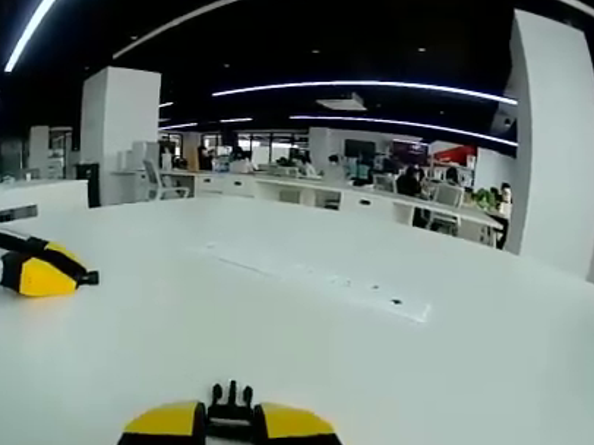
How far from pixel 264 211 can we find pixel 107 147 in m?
4.487

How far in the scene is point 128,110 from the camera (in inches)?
167.48

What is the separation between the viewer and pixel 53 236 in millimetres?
362

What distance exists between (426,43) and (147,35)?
355.7cm

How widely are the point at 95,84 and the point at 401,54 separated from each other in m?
4.753

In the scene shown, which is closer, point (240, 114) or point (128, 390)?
point (128, 390)

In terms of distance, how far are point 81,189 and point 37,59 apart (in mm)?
3505

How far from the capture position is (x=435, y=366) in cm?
17.1

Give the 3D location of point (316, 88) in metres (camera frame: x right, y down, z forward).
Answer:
(0.451, -2.413, 5.191)

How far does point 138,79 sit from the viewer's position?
4.319 meters

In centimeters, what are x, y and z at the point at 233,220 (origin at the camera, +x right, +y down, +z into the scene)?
(-12.2, -0.5, 58.6)

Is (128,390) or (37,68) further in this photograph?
(37,68)

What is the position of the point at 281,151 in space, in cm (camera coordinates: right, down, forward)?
(-24.4, -129.7, 552.4)

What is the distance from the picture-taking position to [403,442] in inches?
4.19

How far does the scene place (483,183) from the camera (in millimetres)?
4980

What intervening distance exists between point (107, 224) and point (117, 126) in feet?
15.364

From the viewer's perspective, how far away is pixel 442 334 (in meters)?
0.216

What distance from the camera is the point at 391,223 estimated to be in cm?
81.1

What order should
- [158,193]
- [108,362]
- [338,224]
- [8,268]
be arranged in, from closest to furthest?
[108,362]
[8,268]
[338,224]
[158,193]

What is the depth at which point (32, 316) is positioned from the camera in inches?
6.04

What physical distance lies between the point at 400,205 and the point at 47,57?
5119mm

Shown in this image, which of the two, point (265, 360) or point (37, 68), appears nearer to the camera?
point (265, 360)

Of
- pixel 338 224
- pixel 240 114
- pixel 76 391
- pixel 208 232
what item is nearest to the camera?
pixel 76 391
